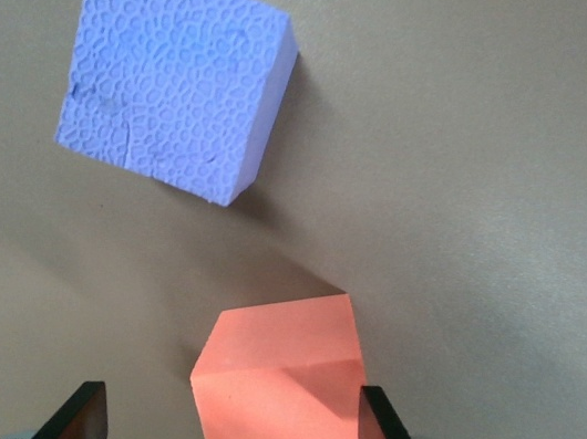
Prompt: Sliding a ruler held flat across the picture from its top edge downward, which of the purple block seen at 173,84 or the orange block seen at 285,407 does the ruler reach first?
Options: the purple block | the orange block
Response: the purple block

Prompt: From the camera's perspective, is 'to the right of the orange block seen at 285,407' a wrong description of where the purple block seen at 173,84 is?
Options: no | yes
Response: yes

Prompt: From the camera's view, which way should the purple block seen at 173,84 be slid if it is meant to get closer to the orange block seen at 285,407 sideways: left or right?
Options: right | left
Response: right

